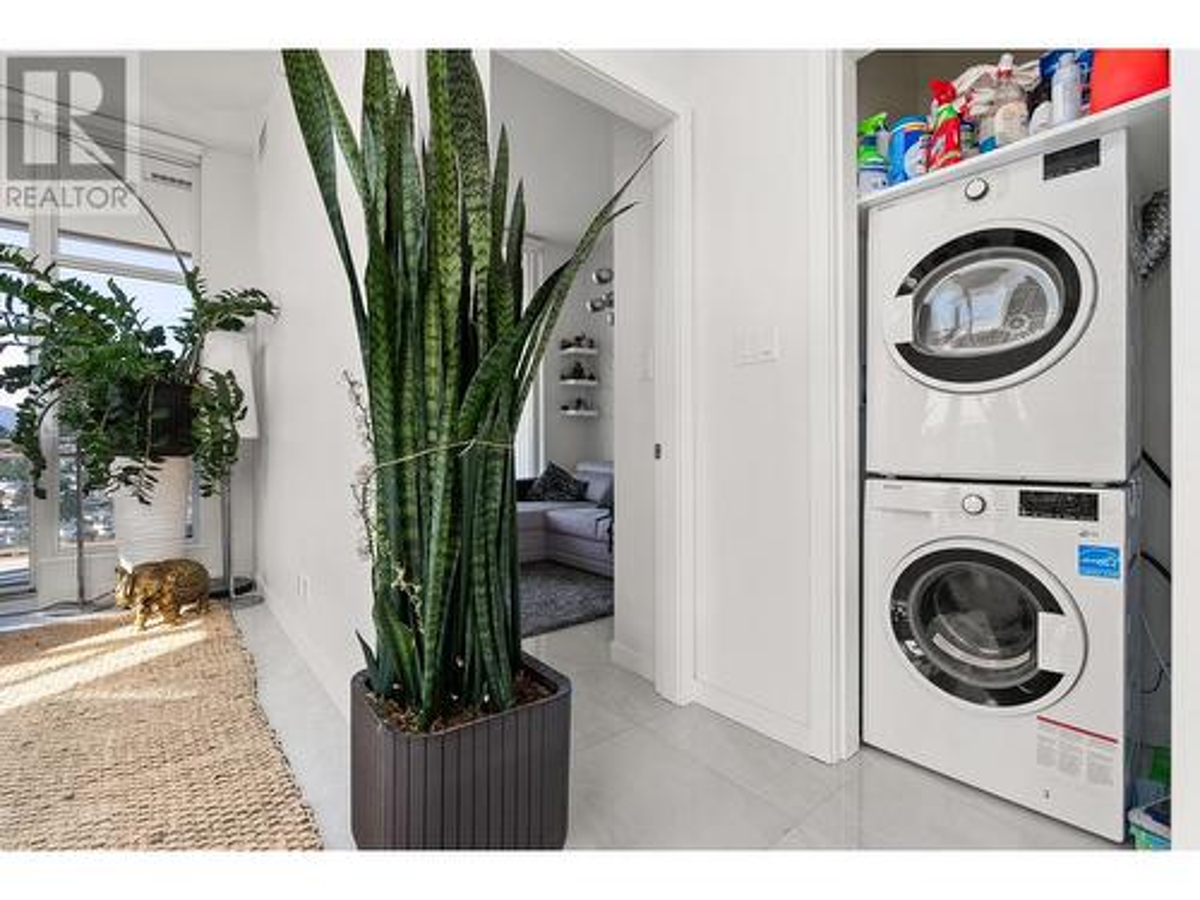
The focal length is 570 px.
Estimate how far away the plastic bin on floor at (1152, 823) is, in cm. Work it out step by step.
Edges: (1158, 799), (1157, 849)
True size ≈ 10.1 cm
Size in the image = √((1158 - 1157)² + (849 - 799)²) = 50 px
Depth = focal length · true size / size in the image = 570 · 10.1 / 50 = 115.1 cm
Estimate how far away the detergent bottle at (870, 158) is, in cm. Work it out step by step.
Edges: (873, 114), (869, 193)
True size ≈ 22.2 cm
Size in the image = √((873 - 869)² + (193 - 114)²) = 79 px
Depth = focal length · true size / size in the image = 570 · 22.2 / 79 = 160.2 cm
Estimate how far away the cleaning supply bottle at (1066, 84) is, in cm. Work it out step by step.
Edges: (1066, 53), (1066, 123)
True size ≈ 15.8 cm
Size in the image = 123 - 53 = 70 px
Depth = focal length · true size / size in the image = 570 · 15.8 / 70 = 128.7 cm
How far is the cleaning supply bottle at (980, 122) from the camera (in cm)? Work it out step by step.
Edges: (979, 87), (983, 152)
True size ≈ 16.2 cm
Size in the image = √((983 - 979)² + (152 - 87)²) = 65 px
Depth = focal length · true size / size in the image = 570 · 16.2 / 65 = 142.1 cm
